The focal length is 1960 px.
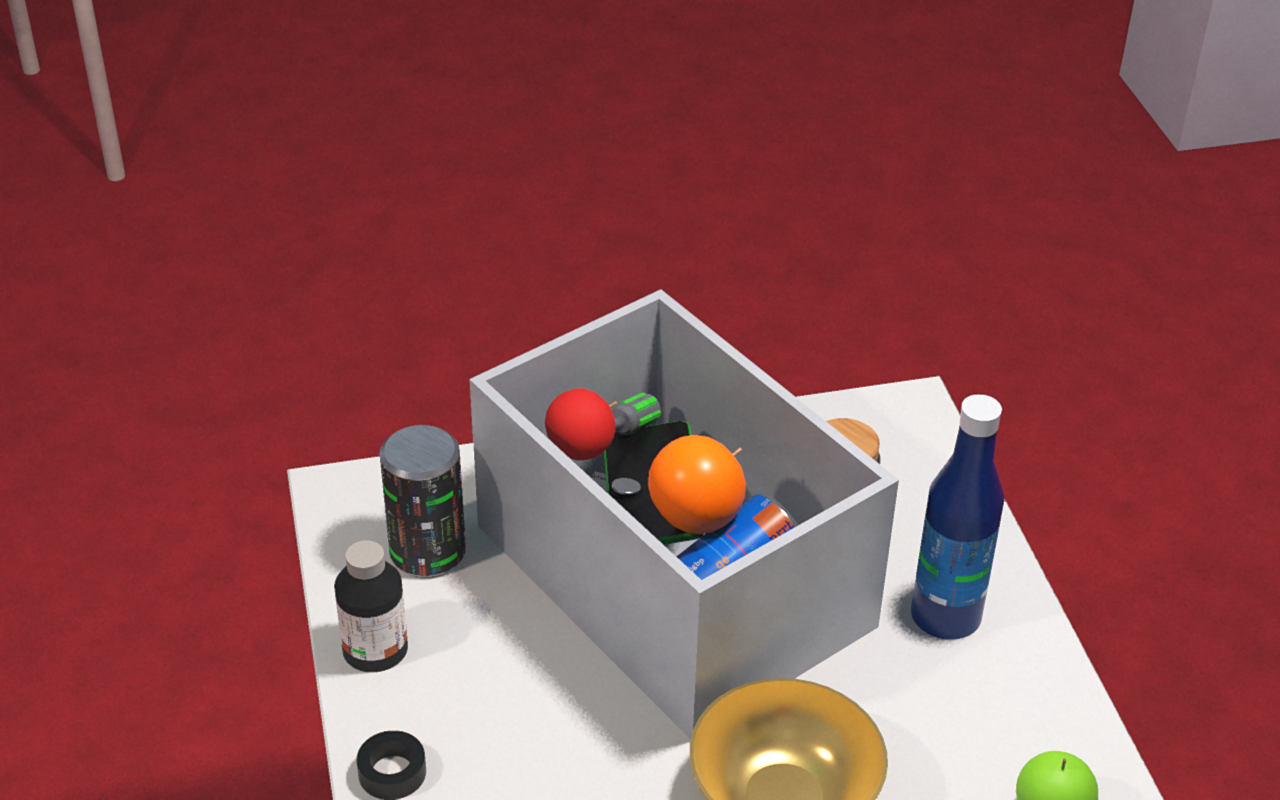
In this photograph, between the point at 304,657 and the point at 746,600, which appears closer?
the point at 746,600

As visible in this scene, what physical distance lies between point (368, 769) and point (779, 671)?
1.097ft

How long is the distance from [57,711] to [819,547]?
1.21 meters

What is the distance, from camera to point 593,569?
5.145 ft

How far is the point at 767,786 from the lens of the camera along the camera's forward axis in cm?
151.1

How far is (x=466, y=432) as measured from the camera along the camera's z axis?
2.73m

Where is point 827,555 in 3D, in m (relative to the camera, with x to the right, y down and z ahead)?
(0.145, 0.121, 1.524)

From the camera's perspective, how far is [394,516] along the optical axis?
1637 millimetres

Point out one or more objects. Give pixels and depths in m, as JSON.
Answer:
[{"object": "can", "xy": [423, 500], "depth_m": 1.614}]

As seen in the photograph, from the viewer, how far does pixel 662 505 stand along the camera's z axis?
5.058 ft

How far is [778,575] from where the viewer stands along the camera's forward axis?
149.4cm

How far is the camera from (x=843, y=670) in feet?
5.27

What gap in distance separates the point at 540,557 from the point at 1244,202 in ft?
6.28

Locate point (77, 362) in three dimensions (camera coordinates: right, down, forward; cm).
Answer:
(-81.1, -5.4, 283.2)

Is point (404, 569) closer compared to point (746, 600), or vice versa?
point (746, 600)

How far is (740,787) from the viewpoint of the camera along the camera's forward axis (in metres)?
1.51

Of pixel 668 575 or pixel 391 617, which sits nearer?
pixel 668 575

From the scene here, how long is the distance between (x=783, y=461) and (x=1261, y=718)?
101.6 centimetres
